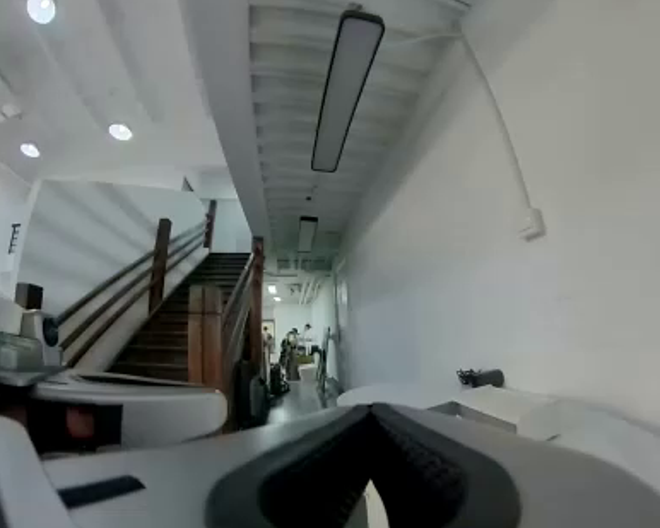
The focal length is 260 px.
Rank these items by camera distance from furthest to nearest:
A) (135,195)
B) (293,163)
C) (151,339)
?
(135,195) → (151,339) → (293,163)

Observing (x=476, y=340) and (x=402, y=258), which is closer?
(x=476, y=340)

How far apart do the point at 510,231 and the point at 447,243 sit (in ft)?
1.411

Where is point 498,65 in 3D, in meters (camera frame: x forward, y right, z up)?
(0.794, 0.673, 0.854)

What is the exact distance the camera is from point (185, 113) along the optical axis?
10.182 feet

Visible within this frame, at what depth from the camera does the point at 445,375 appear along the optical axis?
3.869 feet

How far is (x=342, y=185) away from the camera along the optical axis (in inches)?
108.89

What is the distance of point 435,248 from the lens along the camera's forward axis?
53.18 inches

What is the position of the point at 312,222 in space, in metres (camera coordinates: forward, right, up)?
(2.861, -0.202, 0.454)

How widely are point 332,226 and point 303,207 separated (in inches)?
26.07

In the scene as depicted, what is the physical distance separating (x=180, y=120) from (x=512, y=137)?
4.012 metres

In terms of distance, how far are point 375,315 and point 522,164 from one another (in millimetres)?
1858

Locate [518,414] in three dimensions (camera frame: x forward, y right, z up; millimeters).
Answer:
(373, 358, -294)

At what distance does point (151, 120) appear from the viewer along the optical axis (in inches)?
122.51

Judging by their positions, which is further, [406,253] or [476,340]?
[406,253]

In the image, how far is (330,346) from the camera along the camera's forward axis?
14.636 feet

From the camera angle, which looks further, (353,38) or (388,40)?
(388,40)

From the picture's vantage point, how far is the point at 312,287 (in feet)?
15.285

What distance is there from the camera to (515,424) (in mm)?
361

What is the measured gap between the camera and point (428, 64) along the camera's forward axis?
52.44 inches

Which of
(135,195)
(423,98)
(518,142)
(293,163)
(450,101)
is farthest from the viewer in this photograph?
(135,195)

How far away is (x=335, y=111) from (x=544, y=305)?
1398mm

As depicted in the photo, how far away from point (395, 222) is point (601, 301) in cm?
154.2
